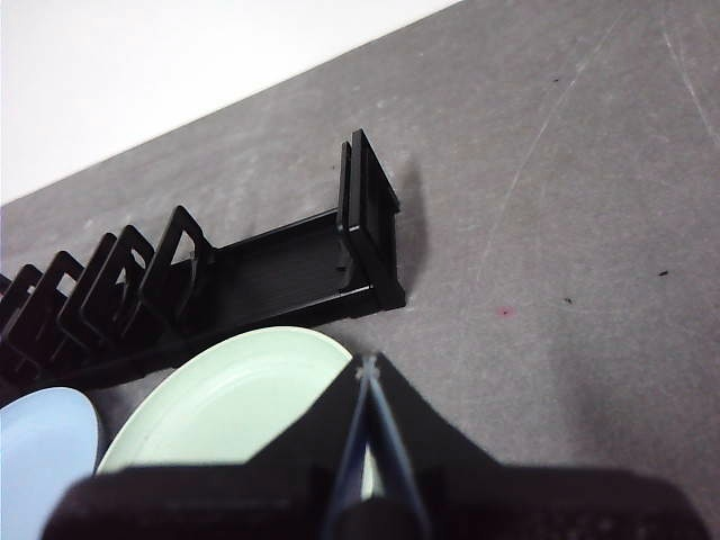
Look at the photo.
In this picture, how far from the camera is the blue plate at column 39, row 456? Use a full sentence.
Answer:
Along the camera's viewing axis, the blue plate at column 39, row 456 is 407 mm out.
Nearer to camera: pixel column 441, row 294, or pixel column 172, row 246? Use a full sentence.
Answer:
Checking pixel column 441, row 294 against pixel column 172, row 246, the one with less depth is pixel column 441, row 294.
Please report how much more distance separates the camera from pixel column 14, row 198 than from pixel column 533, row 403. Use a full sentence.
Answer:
Relative to the camera, pixel column 14, row 198 is deeper than pixel column 533, row 403 by 638 mm.
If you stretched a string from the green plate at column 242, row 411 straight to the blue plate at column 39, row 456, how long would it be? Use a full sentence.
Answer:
The distance of the green plate at column 242, row 411 from the blue plate at column 39, row 456 is about 190 mm.
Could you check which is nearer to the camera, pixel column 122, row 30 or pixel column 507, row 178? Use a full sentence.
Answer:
Looking at pixel column 122, row 30 and pixel column 507, row 178, the camera sits closer to pixel column 507, row 178.
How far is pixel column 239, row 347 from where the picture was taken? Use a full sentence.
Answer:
By my estimate, pixel column 239, row 347 is 366 mm from the camera.
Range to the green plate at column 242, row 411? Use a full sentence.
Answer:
The range from the camera to the green plate at column 242, row 411 is 355 mm.
